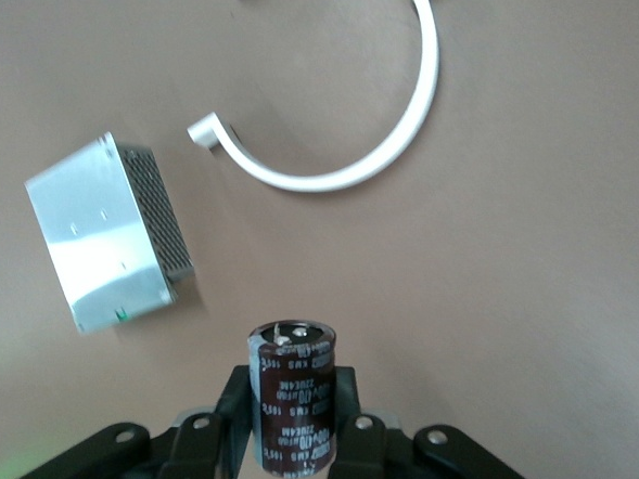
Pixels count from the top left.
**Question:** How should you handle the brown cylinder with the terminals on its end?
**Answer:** Grip it gently around its sides and avoid touching or bridging the terminals, as it could hold a charge.

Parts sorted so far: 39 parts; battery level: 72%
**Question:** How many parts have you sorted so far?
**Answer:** 39 parts

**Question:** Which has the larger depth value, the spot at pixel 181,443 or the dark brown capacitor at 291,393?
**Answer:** Of the spot at pixel 181,443 and the dark brown capacitor at 291,393, the more distant from the viewpoint is the dark brown capacitor at 291,393.

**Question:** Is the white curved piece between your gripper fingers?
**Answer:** No, it isn't.

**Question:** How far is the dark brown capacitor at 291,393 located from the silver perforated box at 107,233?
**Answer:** A straight line from the dark brown capacitor at 291,393 to the silver perforated box at 107,233 would be 0.242 m long.

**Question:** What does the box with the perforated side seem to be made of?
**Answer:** It seems to be made of shiny sheet metal.

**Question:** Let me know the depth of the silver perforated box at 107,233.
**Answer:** The depth at the silver perforated box at 107,233 is 0.316 m.

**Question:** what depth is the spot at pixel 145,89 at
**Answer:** Looking through the camera, the spot at pixel 145,89 is about 0.337 m away.

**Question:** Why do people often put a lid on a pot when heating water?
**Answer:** A lid keeps heat and steam in, so the water boils sooner.

